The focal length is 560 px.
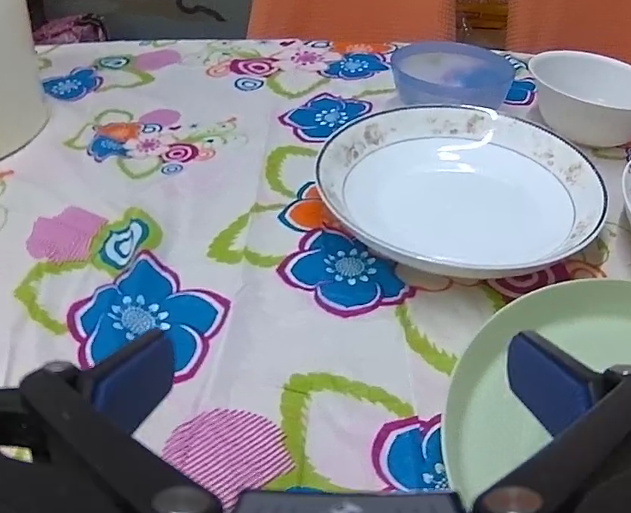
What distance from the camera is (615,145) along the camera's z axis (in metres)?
0.384

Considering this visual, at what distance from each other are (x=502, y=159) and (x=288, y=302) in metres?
0.189

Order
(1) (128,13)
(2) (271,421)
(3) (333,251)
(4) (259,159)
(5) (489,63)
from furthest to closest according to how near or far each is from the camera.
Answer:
(1) (128,13)
(5) (489,63)
(4) (259,159)
(3) (333,251)
(2) (271,421)

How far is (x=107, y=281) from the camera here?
296 mm

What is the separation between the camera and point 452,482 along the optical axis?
0.187 metres

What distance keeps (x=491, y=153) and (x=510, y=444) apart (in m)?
0.223

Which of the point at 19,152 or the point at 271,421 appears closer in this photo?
the point at 271,421

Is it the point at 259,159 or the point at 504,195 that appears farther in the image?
the point at 259,159

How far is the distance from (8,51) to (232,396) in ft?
1.067

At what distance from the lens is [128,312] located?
27.6 cm

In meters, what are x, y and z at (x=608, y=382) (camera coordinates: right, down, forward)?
(0.056, 0.026, 0.098)

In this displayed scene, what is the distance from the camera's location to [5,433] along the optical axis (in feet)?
0.284

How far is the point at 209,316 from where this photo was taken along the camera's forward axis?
0.911ft

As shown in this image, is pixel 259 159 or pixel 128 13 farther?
pixel 128 13

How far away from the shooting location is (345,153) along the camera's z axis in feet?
1.165

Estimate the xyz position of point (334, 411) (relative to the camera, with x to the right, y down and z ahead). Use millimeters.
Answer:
(7, 67, 235)

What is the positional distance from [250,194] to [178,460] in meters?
0.189

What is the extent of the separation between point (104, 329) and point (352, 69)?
356 millimetres

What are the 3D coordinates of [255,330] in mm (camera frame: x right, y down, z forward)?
(-29, 36, 271)

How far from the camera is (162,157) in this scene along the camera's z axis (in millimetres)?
398

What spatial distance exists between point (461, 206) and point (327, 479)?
19.8 centimetres

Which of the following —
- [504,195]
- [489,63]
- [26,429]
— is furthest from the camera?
[489,63]

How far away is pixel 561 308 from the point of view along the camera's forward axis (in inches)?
10.14
